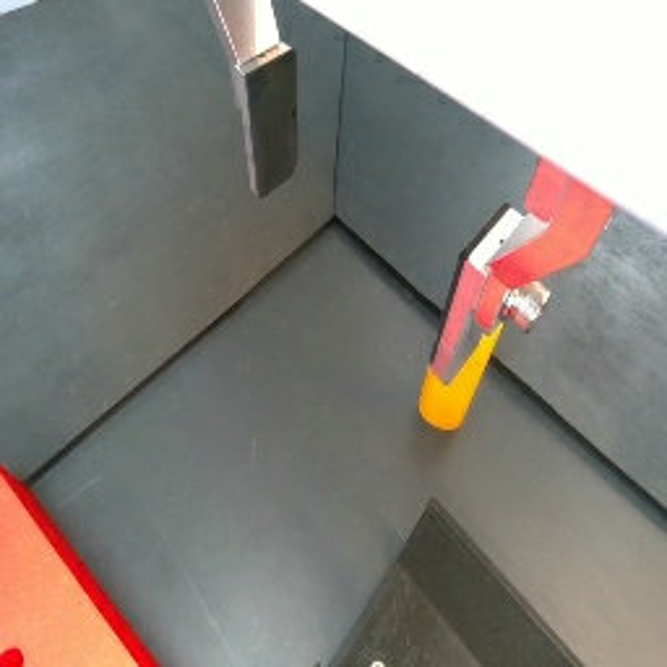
the spot at (118,392) vs the spot at (590,66), which is further away
The spot at (118,392)
does the spot at (201,423) exceed 10 centimetres in distance from the camera
Yes
Give me the range from the camera to the spot at (498,360). (Unit: centimeters)
33.8 centimetres
Please give distance of the spot at (118,392) from the spot at (204,233). (Unit: centimeters)
11.7 centimetres
What's the range from the camera to the spot at (160,113)? (Unit: centimeters)
32.1 centimetres
